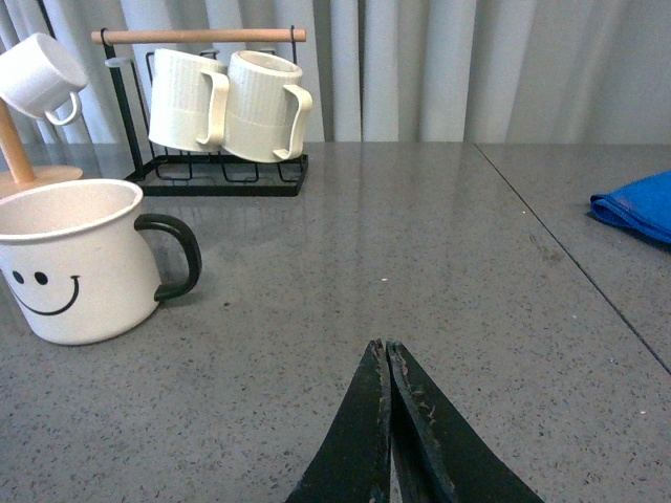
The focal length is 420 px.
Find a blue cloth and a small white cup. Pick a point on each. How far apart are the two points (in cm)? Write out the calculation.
Blue cloth: at (640, 206), depth ~ 41.2 cm
Small white cup: at (43, 78), depth ~ 46.0 cm
Gap across the image ~ 64.6 cm
Depth gap = 46.0 - 41.2 = 4.8 cm
Total distance = sqrt(gap across the image**2 + depth gap**2) = sqrt(64.6**2 + 4.8**2) = 64.8 cm
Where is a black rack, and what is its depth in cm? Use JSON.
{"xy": [173, 172], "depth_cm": 58.6}
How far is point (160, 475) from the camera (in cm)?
20.2
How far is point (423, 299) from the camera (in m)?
0.324
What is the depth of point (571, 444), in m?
0.213
